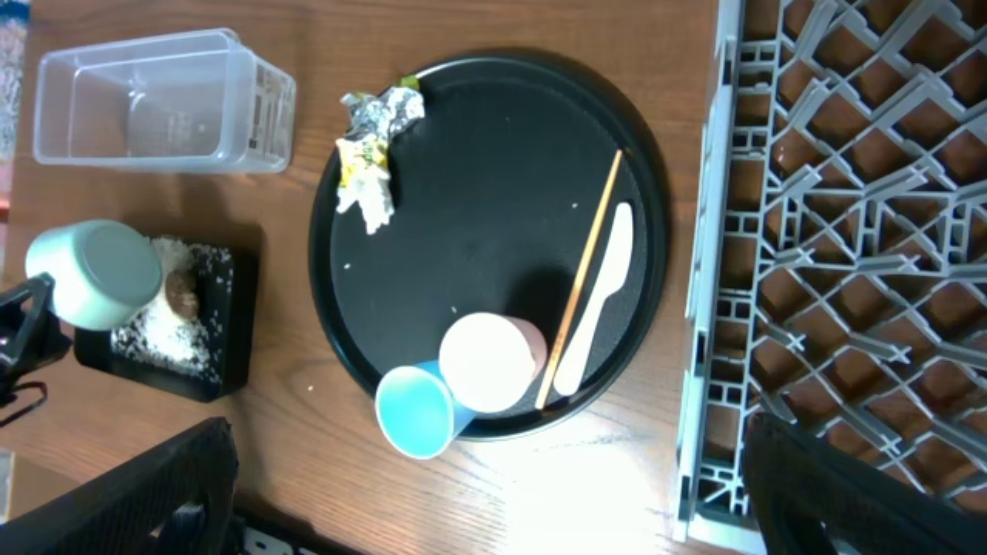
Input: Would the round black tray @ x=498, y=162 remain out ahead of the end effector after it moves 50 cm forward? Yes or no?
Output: no
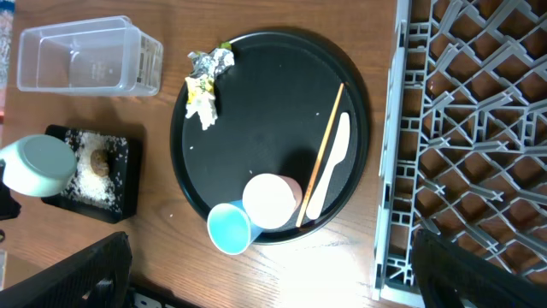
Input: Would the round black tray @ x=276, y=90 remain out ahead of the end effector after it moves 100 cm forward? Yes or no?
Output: no
